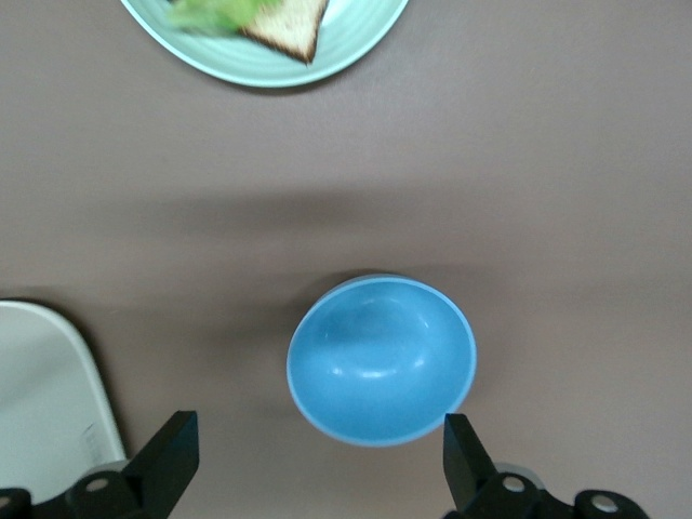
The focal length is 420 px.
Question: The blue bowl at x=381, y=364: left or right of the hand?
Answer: right

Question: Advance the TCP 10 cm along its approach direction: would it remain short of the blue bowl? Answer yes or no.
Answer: yes

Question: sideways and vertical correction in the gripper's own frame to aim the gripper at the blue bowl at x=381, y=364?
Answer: 3.6 cm right, 3.5 cm down

